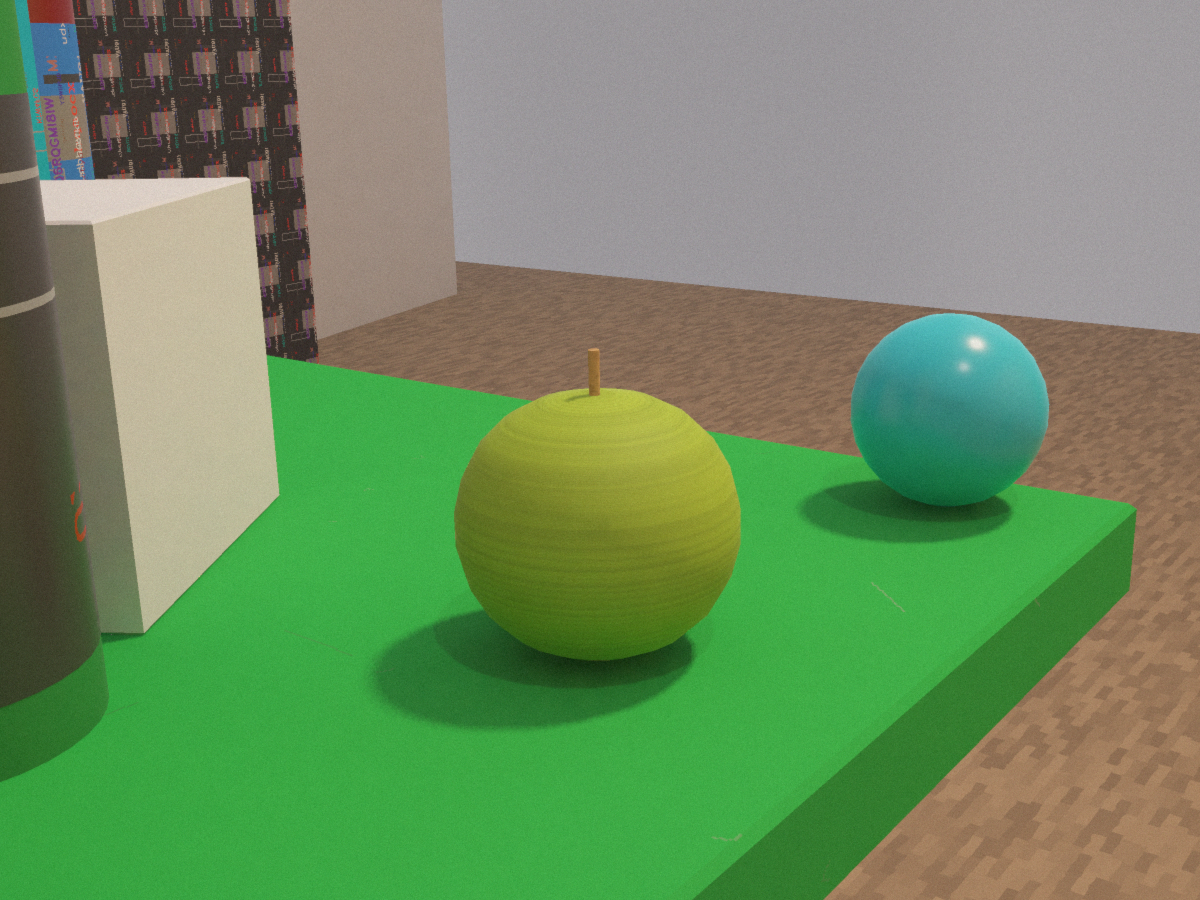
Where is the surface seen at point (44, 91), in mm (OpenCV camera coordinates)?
(-250, -161, 614)

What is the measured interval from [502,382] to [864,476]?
137.42 inches

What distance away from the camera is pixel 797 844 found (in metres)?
0.255

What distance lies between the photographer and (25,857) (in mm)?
238

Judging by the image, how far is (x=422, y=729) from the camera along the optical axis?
0.280 meters

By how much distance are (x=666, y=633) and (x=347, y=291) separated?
4.514 metres

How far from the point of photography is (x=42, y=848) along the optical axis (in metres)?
0.241

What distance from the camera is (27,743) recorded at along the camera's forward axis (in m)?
0.266

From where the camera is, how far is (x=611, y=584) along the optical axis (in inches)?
11.03

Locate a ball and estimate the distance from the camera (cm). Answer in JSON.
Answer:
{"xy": [949, 409], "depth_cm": 37.6}

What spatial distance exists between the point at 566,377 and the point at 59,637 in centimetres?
368.3

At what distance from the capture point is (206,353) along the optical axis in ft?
1.209

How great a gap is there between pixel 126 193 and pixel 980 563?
0.246 meters

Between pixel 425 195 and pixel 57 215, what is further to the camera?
pixel 425 195

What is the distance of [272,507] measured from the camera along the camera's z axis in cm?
42.1

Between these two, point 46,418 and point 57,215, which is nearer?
point 46,418

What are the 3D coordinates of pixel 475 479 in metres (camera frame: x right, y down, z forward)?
(-0.027, 0.006, 0.295)

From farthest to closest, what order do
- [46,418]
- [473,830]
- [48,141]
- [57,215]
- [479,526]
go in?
[48,141] → [57,215] → [479,526] → [46,418] → [473,830]
